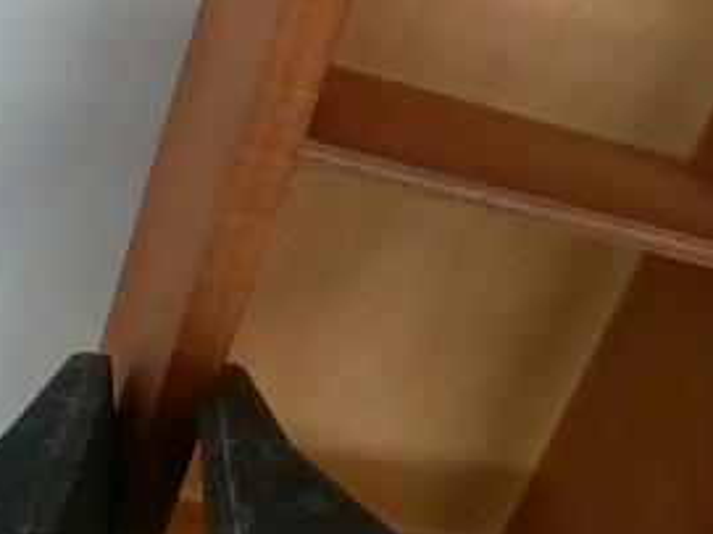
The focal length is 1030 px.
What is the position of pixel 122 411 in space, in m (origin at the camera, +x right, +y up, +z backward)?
(-0.032, -0.020, -0.138)

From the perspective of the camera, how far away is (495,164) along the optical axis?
0.140 m

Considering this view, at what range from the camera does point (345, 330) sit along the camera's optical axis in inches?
7.12

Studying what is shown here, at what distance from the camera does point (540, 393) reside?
0.196 m

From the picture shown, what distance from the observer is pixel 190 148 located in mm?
133

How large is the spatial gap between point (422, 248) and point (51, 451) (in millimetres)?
90

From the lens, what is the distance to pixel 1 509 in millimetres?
86

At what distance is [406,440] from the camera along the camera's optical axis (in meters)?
0.193

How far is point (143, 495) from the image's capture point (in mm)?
127

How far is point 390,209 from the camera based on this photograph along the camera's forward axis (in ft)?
0.568

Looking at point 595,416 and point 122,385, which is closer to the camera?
point 122,385

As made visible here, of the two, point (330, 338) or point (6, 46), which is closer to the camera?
point (6, 46)

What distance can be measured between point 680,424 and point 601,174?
0.148ft

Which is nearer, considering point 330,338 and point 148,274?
point 148,274

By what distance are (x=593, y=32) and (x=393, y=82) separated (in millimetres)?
34

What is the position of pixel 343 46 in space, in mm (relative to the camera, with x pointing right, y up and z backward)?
(-2, 34, -161)

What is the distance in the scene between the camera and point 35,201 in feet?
0.530

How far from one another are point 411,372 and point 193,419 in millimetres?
70

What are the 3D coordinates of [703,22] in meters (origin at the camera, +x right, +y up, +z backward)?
(0.055, 0.039, -0.176)

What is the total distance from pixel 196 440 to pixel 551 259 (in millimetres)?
83

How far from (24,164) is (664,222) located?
9.5cm
